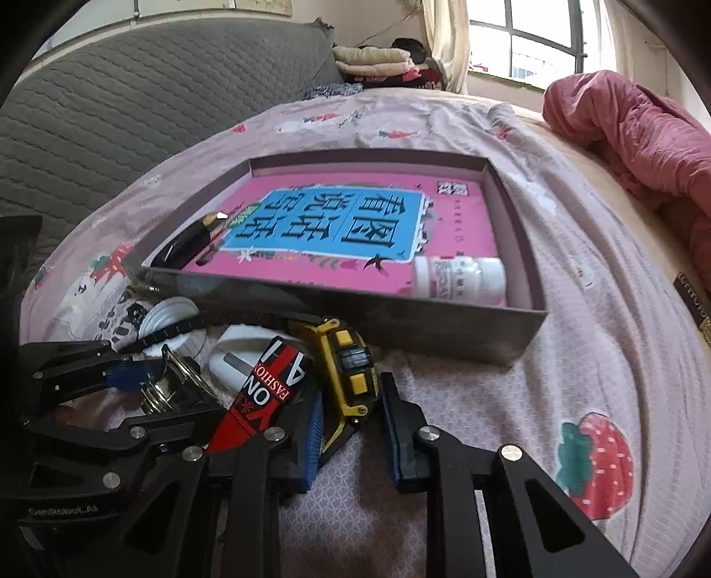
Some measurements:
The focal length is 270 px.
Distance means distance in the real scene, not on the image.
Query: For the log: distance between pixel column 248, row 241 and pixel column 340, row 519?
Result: 0.202 meters
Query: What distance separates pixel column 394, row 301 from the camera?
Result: 0.110 meters
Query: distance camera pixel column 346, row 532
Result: 0.081 meters
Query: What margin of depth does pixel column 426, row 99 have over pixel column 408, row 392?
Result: 0.507 meters
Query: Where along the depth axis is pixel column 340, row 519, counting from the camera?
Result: 0.085 meters
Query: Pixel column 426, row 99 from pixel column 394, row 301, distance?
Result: 0.856 meters
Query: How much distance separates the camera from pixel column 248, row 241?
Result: 0.207 meters
